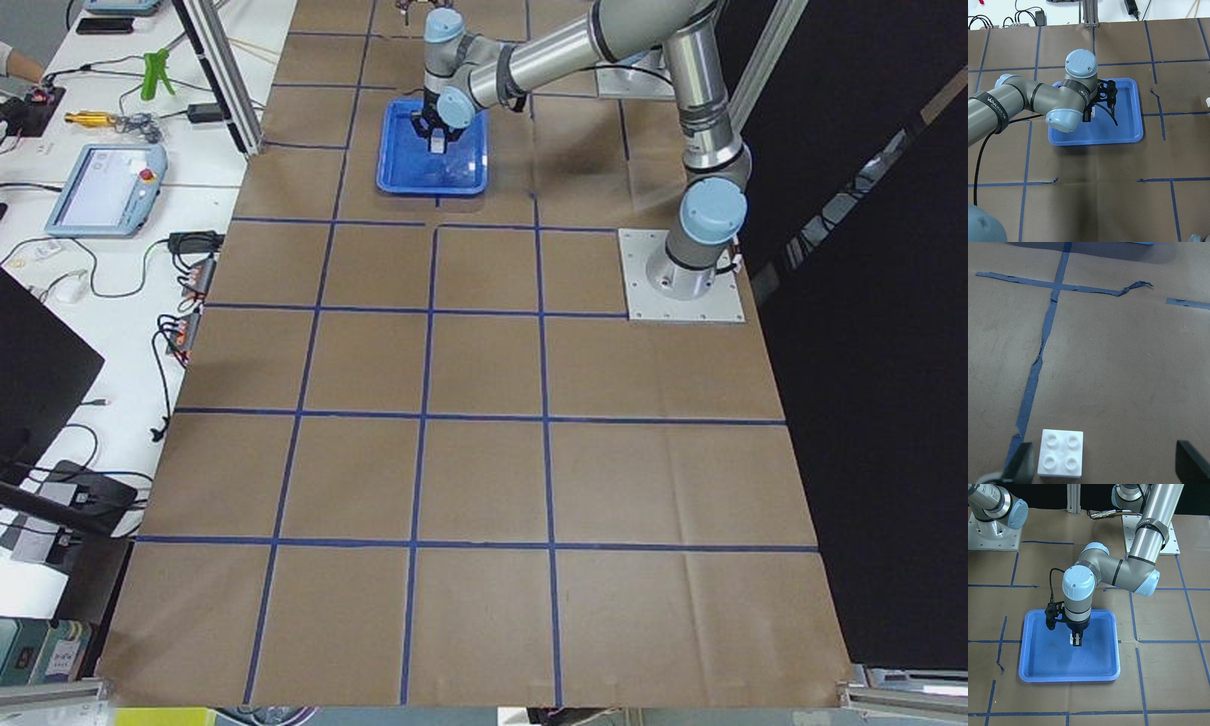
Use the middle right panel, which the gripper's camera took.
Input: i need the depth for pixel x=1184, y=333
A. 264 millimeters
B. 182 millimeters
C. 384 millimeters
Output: A.
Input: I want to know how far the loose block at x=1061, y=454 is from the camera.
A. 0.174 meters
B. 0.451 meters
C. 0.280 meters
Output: A.
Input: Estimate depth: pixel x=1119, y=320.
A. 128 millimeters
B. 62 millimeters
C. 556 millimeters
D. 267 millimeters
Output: D.
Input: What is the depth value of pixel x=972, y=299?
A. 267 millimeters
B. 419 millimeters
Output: A.
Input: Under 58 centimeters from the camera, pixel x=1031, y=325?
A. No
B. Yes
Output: B.
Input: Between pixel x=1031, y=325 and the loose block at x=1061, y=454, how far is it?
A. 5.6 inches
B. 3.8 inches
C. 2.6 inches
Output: A.
